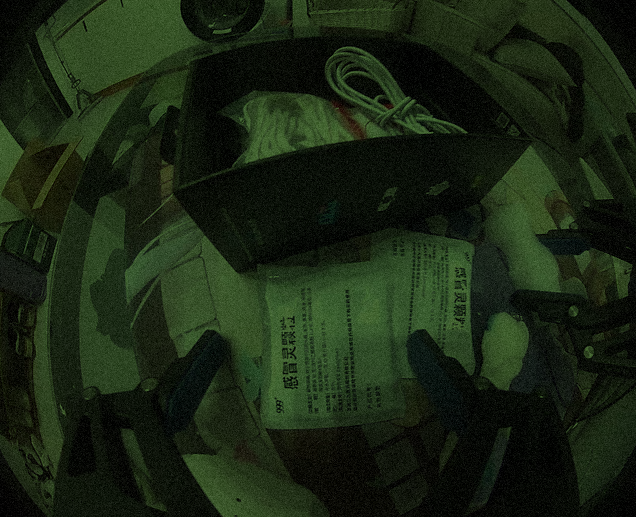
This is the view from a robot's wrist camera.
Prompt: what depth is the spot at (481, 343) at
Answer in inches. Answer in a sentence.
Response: That's 4.5 inches.

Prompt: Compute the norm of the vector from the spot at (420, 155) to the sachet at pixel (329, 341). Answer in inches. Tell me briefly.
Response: approx 3.6 inches

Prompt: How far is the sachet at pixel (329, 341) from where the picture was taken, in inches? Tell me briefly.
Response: Approximately 4.4 inches.

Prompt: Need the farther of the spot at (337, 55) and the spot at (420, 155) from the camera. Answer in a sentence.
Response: The spot at (337, 55) lies farther out.

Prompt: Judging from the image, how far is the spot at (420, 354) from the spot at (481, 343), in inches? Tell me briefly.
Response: Looks like 2.2 inches.

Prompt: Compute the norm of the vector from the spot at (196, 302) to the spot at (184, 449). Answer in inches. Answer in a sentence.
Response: That's roughly 3.4 inches.

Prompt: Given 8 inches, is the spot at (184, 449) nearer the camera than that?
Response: yes

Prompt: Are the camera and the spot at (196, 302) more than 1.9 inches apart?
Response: yes

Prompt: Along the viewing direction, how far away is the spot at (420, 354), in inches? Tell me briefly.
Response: About 3.7 inches.

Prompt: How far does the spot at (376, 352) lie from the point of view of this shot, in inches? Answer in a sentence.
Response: It's roughly 4.4 inches from the lens.

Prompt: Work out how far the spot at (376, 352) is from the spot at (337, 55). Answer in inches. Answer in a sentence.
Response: I'd say 7.1 inches.

